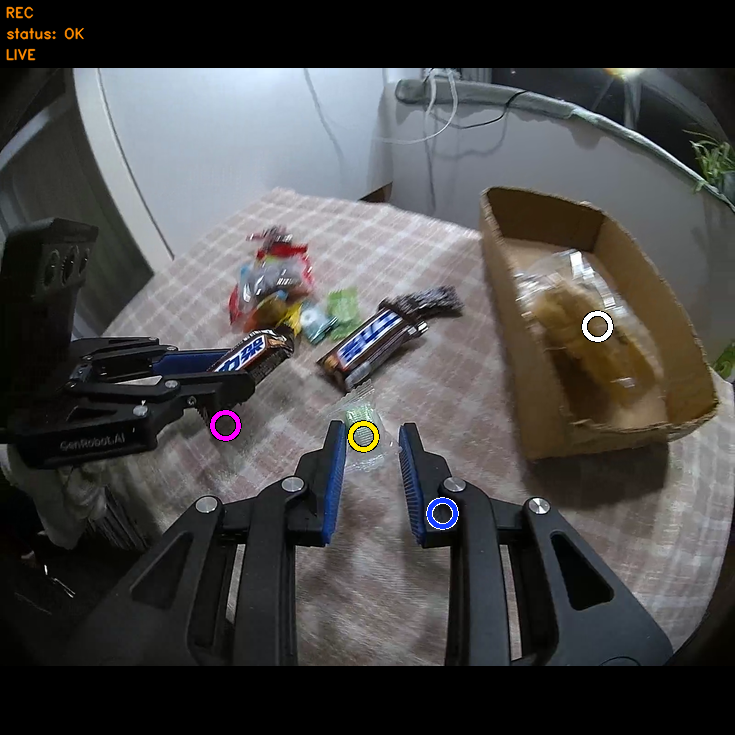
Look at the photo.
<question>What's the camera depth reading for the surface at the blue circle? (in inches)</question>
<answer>Approximately 2.7 inches</answer>
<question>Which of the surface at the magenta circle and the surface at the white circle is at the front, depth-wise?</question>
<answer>The surface at the white circle</answer>
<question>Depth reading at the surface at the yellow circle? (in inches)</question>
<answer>Approximately 5.5 inches</answer>
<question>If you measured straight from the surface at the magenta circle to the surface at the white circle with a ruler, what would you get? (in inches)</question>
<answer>Approximately 9.0 inches</answer>
